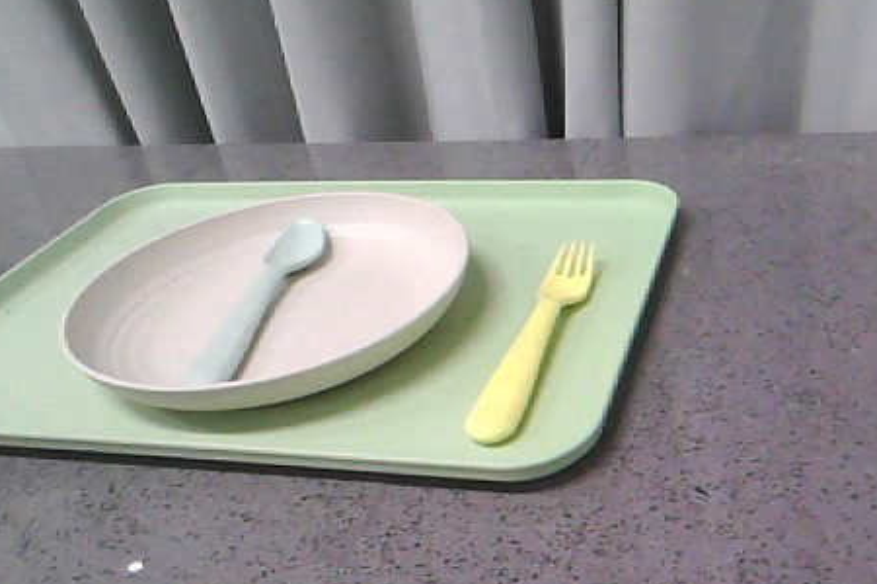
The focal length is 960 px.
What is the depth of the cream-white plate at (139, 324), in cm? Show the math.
Actual size ≈ 19.0 cm
Edges: (72, 359), (467, 246)
Size in the image = √((467 - 72)² + (359 - 246)²) = 411 px
Distance from the camera = focal length · actual size / size in the image = 960 · 19.0 / 411 = 44.4 cm
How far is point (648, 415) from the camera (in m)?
0.399
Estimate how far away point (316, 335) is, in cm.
47.3
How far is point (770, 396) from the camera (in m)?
0.401
